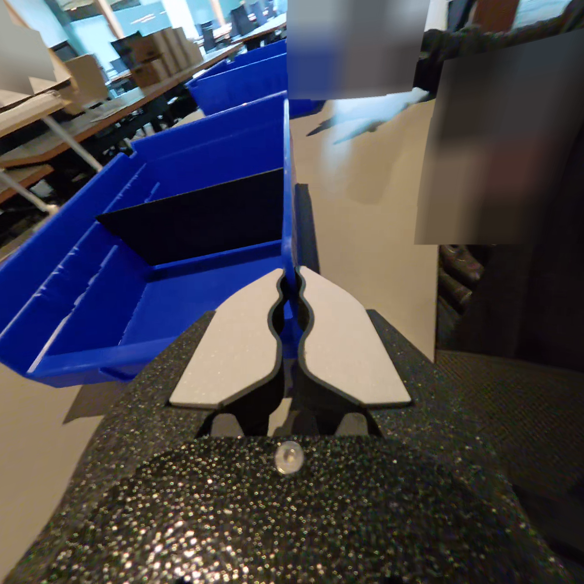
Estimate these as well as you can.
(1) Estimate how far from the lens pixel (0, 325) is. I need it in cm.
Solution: 16.6 centimeters
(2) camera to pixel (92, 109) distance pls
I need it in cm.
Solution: 190.2 centimeters
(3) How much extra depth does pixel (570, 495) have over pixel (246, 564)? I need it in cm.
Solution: 11.4 centimeters
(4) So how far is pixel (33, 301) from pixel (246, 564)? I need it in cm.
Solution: 24.0 centimeters
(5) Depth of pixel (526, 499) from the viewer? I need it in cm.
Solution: 16.1 centimeters
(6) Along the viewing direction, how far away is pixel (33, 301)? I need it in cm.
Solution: 18.4 centimeters
